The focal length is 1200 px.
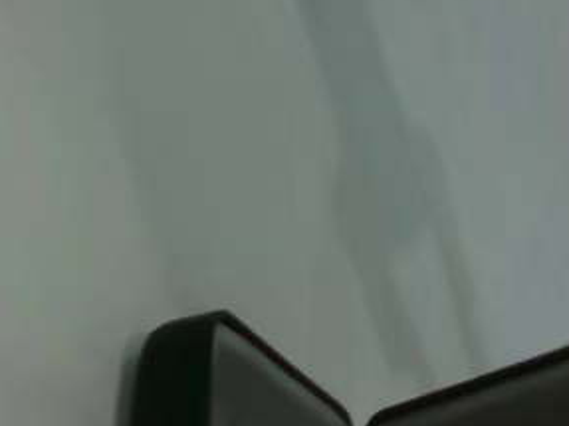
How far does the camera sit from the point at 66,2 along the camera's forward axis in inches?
7.87

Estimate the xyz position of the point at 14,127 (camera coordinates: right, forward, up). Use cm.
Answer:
(-4.1, 18.0, 1.3)

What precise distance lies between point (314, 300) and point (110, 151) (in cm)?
8.2

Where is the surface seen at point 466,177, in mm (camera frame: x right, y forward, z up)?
(61, 403, 12)

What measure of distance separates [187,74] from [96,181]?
0.045 meters

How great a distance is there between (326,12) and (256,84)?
0.056 metres

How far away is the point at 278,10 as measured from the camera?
0.930 feet

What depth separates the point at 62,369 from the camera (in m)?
0.180

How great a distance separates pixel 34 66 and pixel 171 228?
0.144 ft

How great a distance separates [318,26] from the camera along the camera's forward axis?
0.306 m

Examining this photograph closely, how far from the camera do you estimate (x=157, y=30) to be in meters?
0.227

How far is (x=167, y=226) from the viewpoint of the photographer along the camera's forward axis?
0.217 metres

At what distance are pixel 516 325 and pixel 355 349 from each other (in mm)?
148

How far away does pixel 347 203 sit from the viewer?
302 mm

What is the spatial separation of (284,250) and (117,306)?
0.070 metres

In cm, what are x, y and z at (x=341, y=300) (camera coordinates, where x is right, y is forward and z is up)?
(1.4, 28.6, -2.1)

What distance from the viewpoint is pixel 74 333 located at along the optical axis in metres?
0.184

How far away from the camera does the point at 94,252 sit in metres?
0.194
